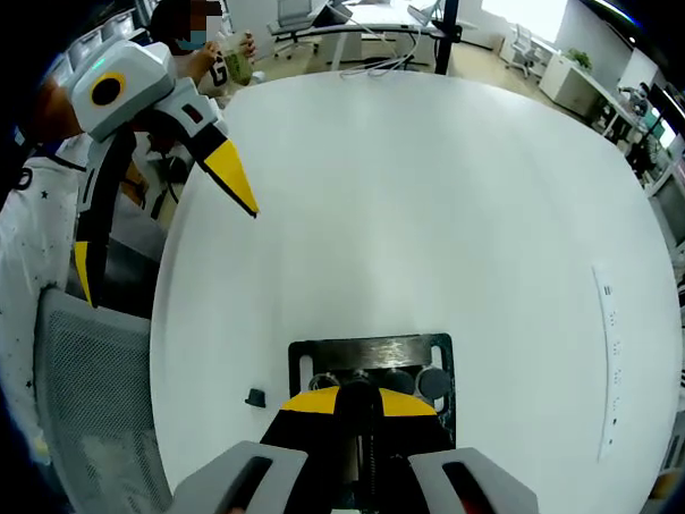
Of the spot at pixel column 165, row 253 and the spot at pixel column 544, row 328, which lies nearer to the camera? The spot at pixel column 544, row 328
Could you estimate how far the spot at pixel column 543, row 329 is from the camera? 0.178m
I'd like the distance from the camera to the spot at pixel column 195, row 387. 0.182m
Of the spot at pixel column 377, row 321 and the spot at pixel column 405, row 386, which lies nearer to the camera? The spot at pixel column 405, row 386
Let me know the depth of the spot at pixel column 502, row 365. 0.171m
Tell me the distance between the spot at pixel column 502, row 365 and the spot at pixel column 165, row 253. 0.399m
